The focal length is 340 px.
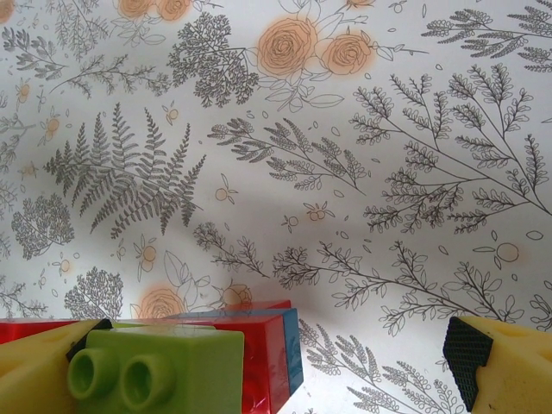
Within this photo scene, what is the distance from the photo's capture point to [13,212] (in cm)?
28.8

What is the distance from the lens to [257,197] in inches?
8.22

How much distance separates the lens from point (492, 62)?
0.566ft

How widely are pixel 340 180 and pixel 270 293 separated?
0.253ft

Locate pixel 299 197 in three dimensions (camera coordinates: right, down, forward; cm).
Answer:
(1.2, -0.5, 19.9)

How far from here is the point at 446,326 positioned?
164mm

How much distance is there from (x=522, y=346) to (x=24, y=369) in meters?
0.102

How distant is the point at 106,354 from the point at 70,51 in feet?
1.016

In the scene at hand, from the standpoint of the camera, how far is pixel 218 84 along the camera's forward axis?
231mm

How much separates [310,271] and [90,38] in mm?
271

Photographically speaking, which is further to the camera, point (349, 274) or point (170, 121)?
point (170, 121)

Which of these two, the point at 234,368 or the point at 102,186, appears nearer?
the point at 234,368

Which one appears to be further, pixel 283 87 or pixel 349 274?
pixel 283 87

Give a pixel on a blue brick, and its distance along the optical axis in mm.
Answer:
(291, 345), 158 mm

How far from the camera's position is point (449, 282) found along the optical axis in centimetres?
16.6

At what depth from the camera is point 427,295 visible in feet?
0.553

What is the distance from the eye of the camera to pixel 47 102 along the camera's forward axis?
293 mm

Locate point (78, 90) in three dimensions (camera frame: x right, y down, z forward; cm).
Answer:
(-16.9, -9.8, 28.1)
